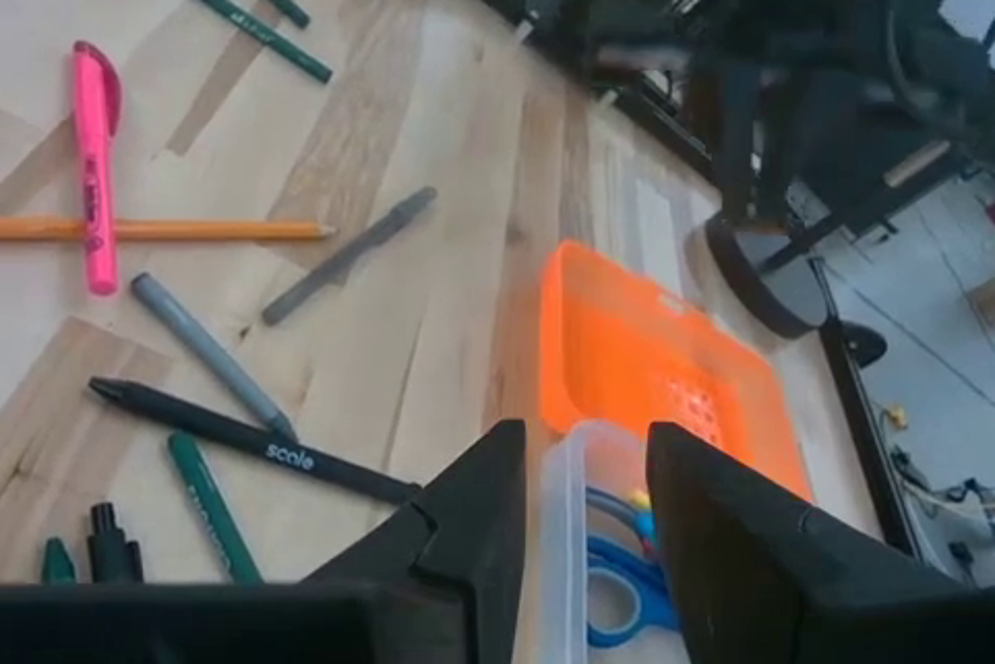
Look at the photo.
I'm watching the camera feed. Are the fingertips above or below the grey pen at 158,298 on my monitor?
Below
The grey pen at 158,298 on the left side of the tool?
Yes
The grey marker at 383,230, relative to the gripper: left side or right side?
Left
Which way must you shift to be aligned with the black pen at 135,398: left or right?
Left
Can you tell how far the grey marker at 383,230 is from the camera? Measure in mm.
366 millimetres
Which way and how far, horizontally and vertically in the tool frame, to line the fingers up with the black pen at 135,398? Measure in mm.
Left 148 millimetres, then down 48 millimetres
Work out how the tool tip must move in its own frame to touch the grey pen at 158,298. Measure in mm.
Left 153 millimetres, then down 23 millimetres, then forward 151 millimetres
